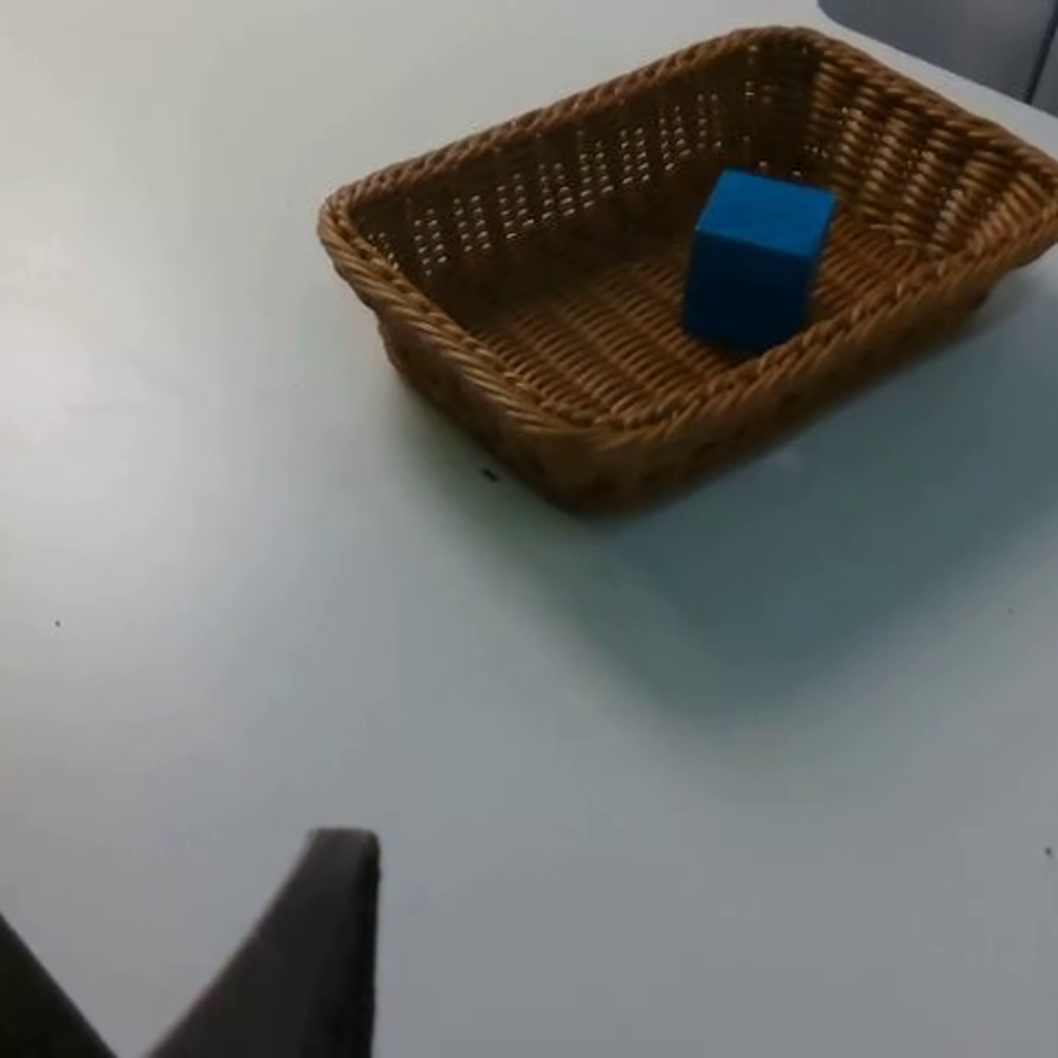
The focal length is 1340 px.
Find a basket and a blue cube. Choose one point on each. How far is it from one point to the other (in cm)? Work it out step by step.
Basket: at (516, 254), depth ≈ 59.5 cm
Blue cube: at (761, 230), depth ≈ 52.5 cm
Gap across the image ≈ 9.1 cm
Depth gap = 59.5 − 52.5 = 7.0 cm
Distance = √(gap across the image² + depth gap²) = √(9.1² + 7.0²) = 11.5 cm
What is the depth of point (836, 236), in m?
0.619
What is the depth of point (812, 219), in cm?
53.0
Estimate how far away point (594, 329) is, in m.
0.570
